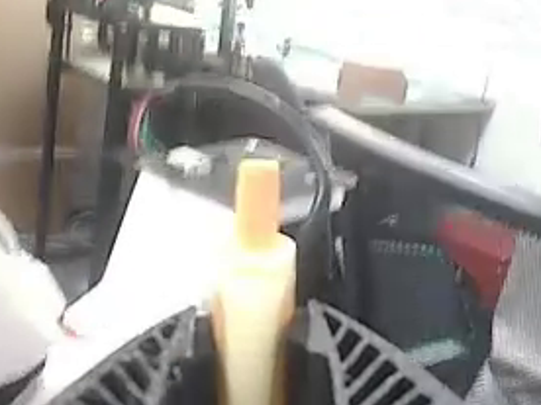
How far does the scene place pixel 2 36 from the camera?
7.847 feet

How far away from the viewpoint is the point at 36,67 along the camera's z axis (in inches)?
96.27

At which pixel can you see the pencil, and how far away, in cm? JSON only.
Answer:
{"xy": [249, 378], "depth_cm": 12.7}

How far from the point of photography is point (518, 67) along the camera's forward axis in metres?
2.430

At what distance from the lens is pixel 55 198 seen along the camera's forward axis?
96.46 inches

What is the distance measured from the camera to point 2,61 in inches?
94.64
